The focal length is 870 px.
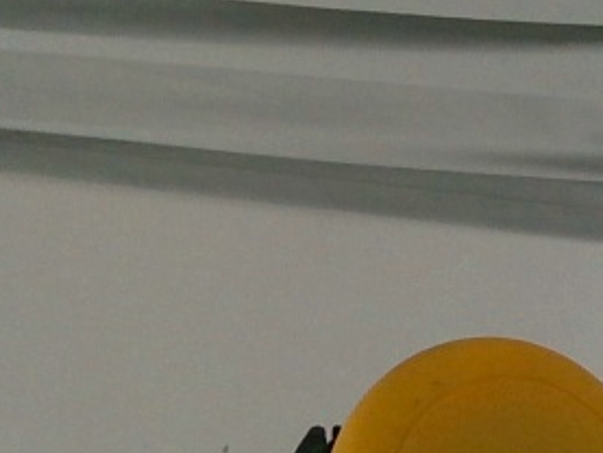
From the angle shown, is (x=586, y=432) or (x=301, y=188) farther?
(x=301, y=188)

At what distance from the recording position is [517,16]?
1.990 ft

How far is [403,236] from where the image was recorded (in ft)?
2.745

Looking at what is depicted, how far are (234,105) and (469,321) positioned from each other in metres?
0.292

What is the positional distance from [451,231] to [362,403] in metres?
0.762

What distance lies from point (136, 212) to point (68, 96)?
0.405 ft

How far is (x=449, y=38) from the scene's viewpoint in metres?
0.659

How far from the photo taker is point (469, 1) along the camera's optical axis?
59.3 centimetres

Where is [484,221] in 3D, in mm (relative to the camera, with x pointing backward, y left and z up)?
(-847, -182, 5)

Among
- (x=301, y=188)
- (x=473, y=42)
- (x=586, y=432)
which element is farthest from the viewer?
(x=301, y=188)

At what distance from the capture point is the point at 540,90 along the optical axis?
2.371 ft

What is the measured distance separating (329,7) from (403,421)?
551 mm

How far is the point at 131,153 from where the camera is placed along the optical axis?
87.5 centimetres

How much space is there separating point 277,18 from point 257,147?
0.713 ft

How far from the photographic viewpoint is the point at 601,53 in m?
0.665

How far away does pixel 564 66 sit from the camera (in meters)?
0.682

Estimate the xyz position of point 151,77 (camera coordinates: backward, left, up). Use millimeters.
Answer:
(-751, 125, 126)

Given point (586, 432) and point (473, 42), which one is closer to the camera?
point (586, 432)

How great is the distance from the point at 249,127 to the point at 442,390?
2.431 ft

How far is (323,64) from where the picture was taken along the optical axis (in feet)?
2.277

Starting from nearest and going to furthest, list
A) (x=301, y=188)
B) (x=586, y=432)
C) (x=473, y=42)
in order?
(x=586, y=432), (x=473, y=42), (x=301, y=188)

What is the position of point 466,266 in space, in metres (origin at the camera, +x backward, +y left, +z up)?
(-0.824, -0.160, -0.039)
